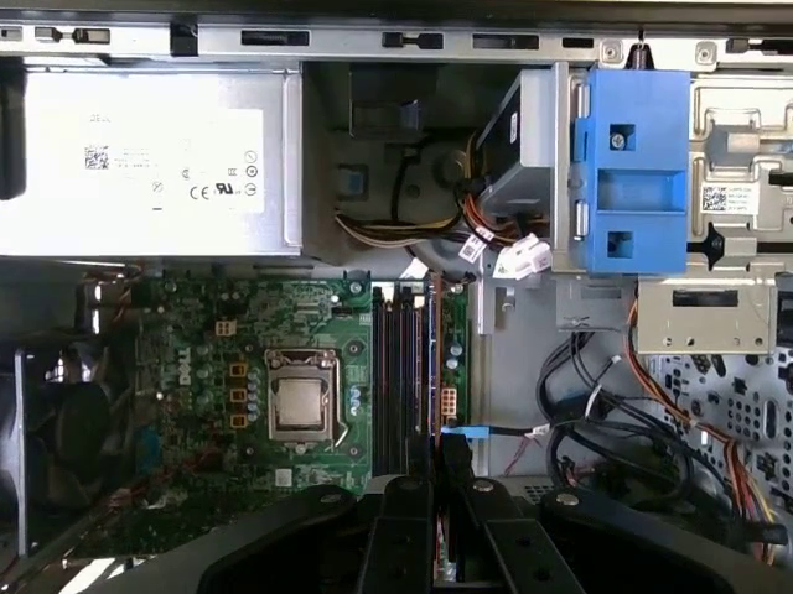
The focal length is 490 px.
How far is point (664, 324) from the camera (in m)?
0.207
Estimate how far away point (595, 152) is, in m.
0.195
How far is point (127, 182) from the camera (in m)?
0.203
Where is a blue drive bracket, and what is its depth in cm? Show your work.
Position in the image: (632, 139)
Opposite edges: (629, 272), (632, 71)
Size in the image = √((632 − 629)² + (272 − 71)²) = 201 px
Physical size ≈ 8.1 cm
Distance = focal length × physical size ÷ size in the image = 490 × 8.1 ÷ 201 = 19.7 cm
